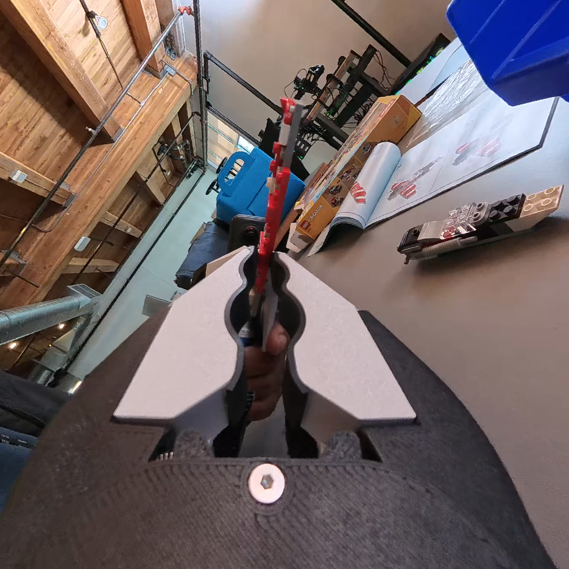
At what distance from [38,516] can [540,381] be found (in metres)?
0.166

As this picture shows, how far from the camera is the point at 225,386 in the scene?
0.070 m

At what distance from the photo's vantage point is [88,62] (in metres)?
3.370

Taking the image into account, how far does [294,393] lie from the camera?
0.074 meters

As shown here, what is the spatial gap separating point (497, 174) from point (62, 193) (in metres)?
5.064

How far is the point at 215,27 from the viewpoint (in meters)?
3.658

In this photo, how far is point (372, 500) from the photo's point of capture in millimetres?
51

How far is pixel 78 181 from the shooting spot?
4224mm

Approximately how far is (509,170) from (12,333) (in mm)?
4979

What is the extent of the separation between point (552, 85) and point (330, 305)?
0.196 metres

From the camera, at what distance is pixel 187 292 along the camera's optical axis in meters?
0.099

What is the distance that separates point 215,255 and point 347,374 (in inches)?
46.88

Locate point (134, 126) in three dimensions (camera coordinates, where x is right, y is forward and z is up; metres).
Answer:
(-2.311, 4.420, 2.432)

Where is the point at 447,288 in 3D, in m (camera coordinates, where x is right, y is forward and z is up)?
(0.107, 0.205, -0.003)

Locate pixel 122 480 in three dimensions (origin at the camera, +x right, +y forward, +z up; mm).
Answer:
(-27, 50, -33)

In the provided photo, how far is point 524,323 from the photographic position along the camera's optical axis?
5.90 inches

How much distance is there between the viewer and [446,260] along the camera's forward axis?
0.732 ft

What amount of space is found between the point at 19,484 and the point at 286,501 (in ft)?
0.155
